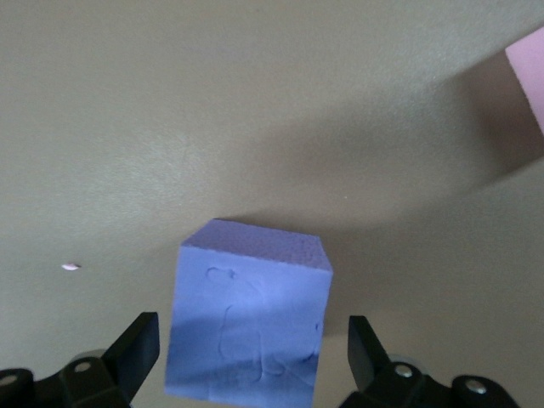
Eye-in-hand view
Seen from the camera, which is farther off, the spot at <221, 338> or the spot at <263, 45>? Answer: the spot at <263, 45>
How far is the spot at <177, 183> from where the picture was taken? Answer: 17.9 cm
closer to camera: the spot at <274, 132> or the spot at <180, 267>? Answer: the spot at <180, 267>
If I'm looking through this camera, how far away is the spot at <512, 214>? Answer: 17.6 cm
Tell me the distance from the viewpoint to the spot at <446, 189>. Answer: 17.5 cm
